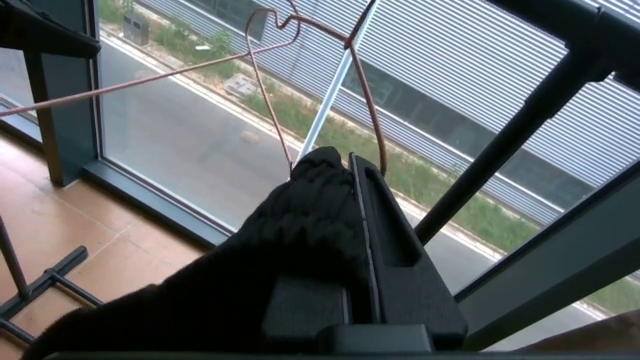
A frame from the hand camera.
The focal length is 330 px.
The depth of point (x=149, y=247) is 41.0 in.
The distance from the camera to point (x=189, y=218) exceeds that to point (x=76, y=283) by 9.1 in.
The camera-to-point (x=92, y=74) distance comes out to 35.9 in.
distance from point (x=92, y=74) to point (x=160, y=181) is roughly 15.8 in
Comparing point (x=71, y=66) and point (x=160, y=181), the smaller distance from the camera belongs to point (x=71, y=66).
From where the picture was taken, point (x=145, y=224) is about 42.8 in away.
